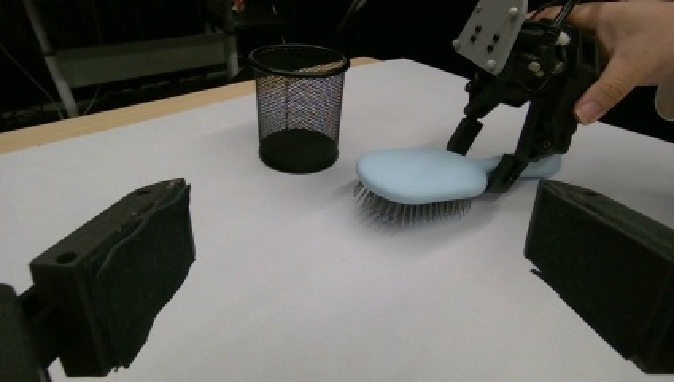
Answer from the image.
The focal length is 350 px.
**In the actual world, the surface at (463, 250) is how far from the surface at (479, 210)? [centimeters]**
5.9 centimeters

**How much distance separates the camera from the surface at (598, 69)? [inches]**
9.9 inches

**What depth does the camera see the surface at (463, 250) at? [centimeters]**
27.2 centimeters

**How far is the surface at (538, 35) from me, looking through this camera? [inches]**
9.1 inches

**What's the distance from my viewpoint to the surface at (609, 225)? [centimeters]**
7.2 centimeters

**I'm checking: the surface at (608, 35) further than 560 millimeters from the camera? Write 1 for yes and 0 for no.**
0

